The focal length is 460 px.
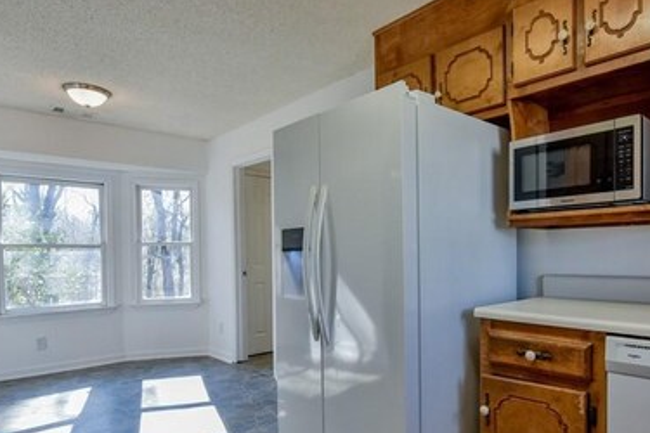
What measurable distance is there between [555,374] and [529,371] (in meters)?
0.10

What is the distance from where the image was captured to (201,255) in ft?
18.3

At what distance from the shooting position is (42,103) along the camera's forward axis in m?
4.44

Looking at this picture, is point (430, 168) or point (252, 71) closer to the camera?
point (430, 168)

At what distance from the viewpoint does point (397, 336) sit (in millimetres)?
1702

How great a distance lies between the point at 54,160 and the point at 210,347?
2.44 m

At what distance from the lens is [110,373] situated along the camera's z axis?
4747mm

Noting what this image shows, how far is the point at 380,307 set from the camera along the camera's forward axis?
1.78 meters

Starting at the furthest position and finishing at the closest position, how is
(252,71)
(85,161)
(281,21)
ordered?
(85,161), (252,71), (281,21)

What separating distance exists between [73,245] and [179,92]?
2188 mm

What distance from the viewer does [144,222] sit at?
549 cm

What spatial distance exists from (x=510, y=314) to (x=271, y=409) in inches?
93.8

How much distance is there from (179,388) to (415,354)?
303cm

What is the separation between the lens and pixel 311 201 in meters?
2.16

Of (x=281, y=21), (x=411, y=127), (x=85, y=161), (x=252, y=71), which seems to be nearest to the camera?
(x=411, y=127)

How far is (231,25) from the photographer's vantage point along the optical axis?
9.46ft

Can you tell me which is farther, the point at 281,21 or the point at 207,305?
the point at 207,305

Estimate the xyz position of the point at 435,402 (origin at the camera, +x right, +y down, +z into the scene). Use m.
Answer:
(0.46, 0.77, 1.75)

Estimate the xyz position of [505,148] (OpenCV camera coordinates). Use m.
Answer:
(0.89, -0.33, 2.16)

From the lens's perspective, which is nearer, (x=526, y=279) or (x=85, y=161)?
(x=526, y=279)

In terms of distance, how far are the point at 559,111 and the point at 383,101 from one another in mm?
954

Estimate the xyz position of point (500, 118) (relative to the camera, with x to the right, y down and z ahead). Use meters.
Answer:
(0.87, -0.47, 2.20)

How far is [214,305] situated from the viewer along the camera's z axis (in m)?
5.41
